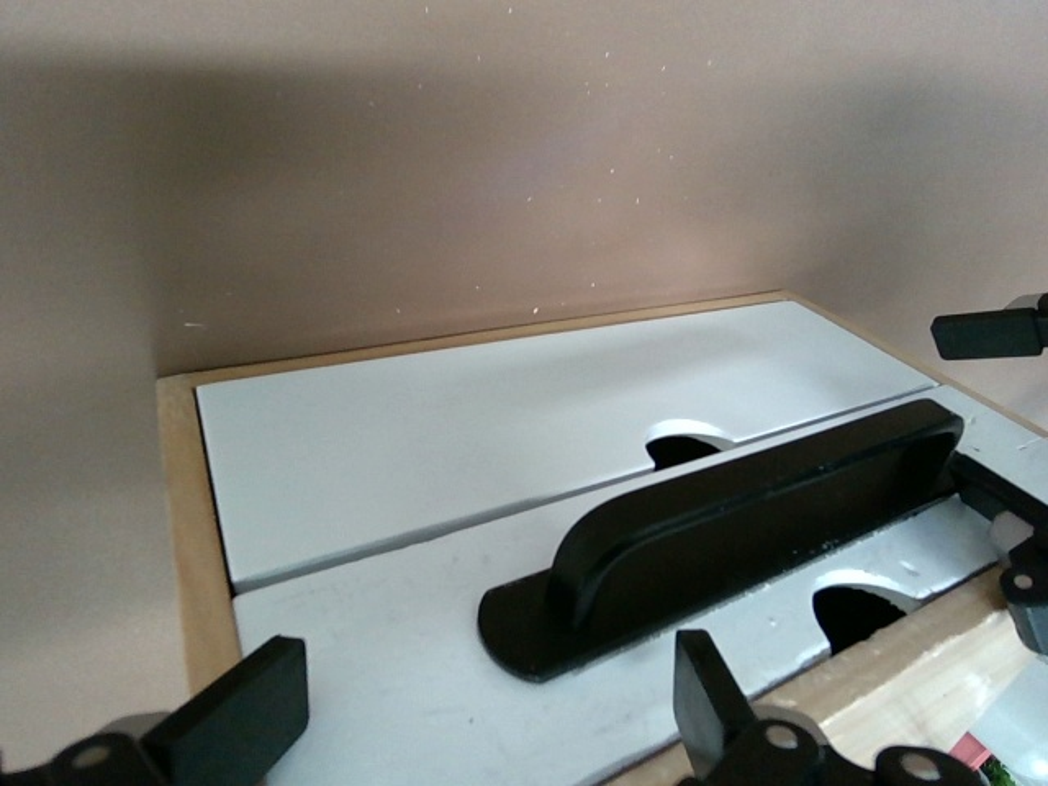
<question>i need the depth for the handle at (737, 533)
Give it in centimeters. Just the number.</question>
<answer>19.8</answer>
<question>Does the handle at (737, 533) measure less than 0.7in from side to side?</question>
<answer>no</answer>
